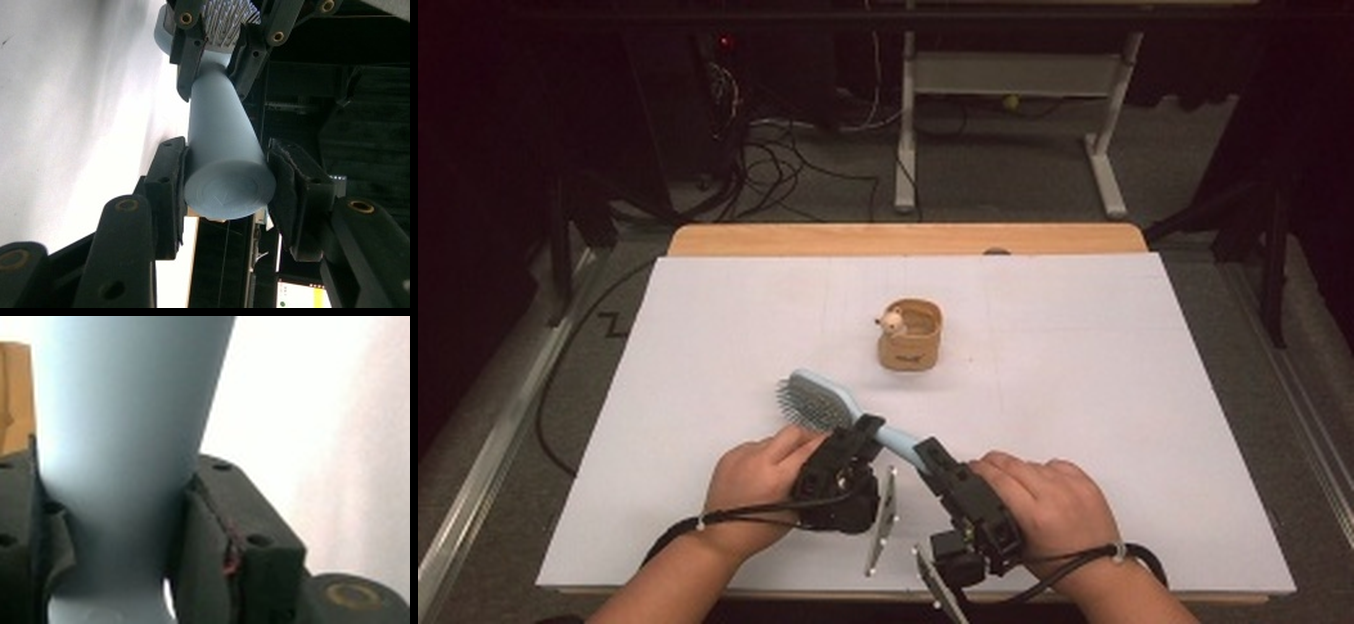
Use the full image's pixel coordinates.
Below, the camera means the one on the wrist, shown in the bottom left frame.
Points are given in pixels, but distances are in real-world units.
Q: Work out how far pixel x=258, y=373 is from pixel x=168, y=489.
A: 12.8 cm
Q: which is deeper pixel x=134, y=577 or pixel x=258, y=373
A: pixel x=258, y=373
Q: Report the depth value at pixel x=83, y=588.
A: 8.7 cm
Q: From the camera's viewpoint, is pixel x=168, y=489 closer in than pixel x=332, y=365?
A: yes
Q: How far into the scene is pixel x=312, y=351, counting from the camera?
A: 18.6 cm
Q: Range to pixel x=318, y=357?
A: 18.4 cm
